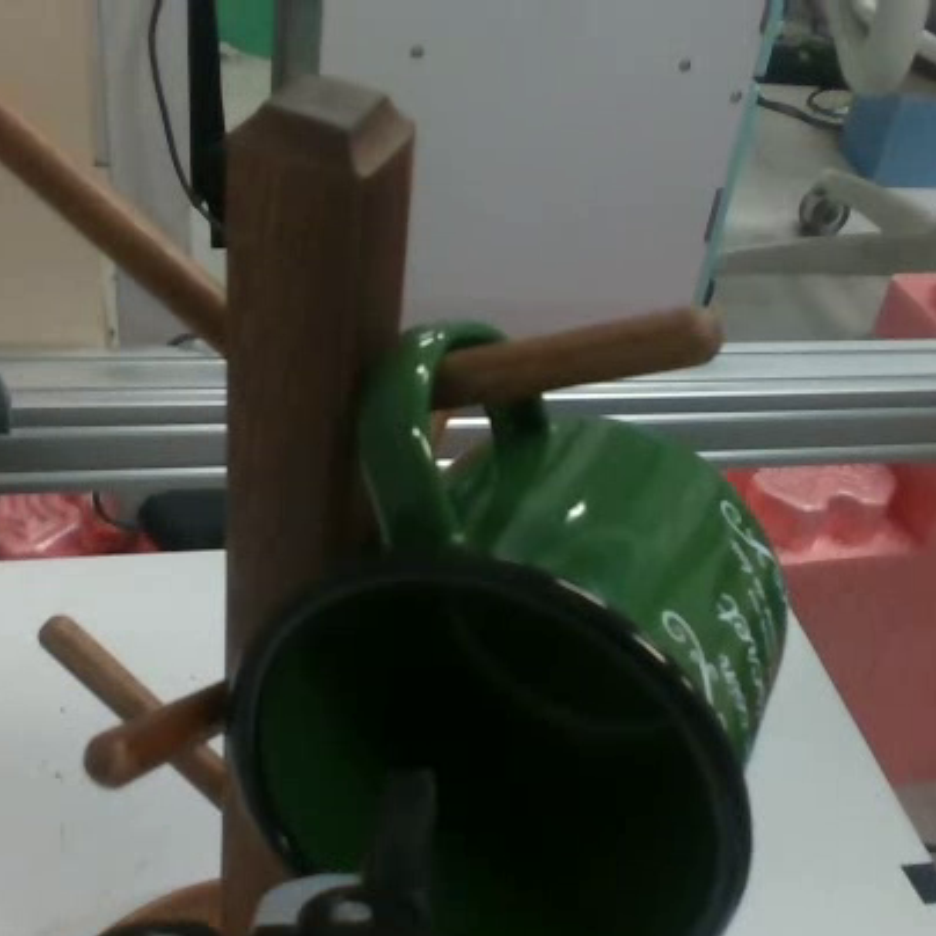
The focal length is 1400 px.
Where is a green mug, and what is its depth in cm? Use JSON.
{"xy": [594, 728], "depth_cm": 30.8}
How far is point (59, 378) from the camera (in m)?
0.784
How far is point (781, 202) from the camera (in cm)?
240.6
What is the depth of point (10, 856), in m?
0.487
